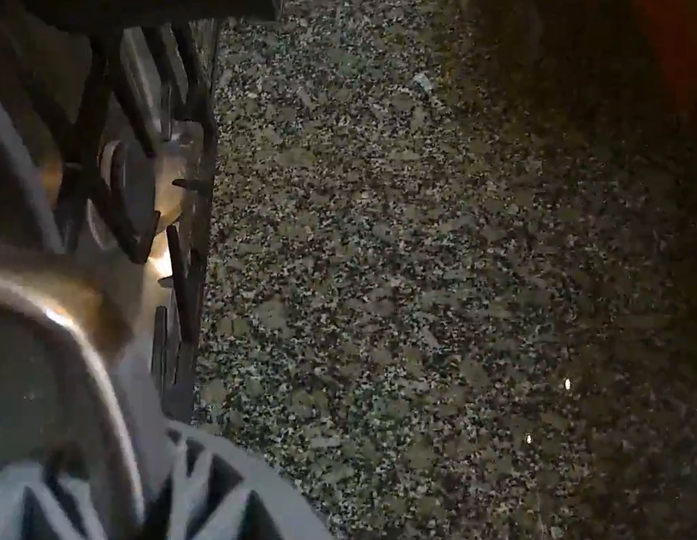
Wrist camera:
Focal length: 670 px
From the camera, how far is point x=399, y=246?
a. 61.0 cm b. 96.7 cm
a

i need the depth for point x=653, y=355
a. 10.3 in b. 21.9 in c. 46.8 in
b

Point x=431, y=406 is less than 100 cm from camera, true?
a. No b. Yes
b

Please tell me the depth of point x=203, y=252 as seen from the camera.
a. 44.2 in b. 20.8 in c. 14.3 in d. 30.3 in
b

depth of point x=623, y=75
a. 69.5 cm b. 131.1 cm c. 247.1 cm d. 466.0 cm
a

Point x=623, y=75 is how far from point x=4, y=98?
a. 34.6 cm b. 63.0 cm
b

